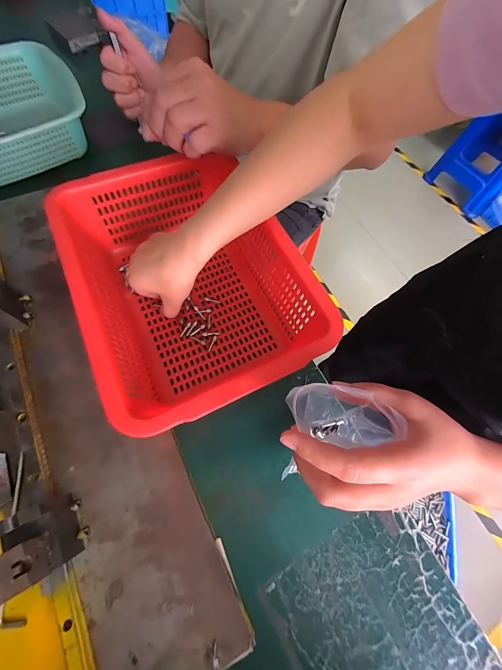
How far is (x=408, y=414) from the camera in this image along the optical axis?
188 millimetres

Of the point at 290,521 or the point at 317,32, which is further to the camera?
the point at 317,32

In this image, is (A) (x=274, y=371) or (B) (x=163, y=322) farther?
(B) (x=163, y=322)

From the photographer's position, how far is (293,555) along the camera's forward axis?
27.7 centimetres

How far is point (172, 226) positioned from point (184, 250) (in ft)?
0.500

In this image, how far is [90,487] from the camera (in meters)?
0.268

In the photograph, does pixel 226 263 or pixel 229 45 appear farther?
pixel 229 45

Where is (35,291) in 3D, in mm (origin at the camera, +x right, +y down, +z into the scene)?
(-267, -54, 340)

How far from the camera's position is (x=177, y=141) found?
0.947 feet

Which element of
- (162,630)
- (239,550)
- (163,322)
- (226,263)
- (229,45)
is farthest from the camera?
(229,45)

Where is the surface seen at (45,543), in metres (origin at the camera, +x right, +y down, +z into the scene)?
(-0.164, 0.167, 0.219)

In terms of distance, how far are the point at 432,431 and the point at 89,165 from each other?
0.599m

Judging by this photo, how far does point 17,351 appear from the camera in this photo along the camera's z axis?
304mm

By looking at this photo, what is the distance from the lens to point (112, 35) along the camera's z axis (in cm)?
39.0

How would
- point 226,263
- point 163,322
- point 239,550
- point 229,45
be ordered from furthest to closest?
point 229,45, point 226,263, point 163,322, point 239,550

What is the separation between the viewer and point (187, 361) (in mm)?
342

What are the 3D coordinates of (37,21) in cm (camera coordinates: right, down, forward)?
(-45.9, -67.5, 59.0)

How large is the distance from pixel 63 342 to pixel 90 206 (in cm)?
16.7

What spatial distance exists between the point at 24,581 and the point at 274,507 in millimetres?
212

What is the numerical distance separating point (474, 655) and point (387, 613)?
0.265 feet

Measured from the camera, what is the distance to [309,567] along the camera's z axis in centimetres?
27.2

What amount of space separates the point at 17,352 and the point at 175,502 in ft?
0.780

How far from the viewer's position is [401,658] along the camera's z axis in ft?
0.815
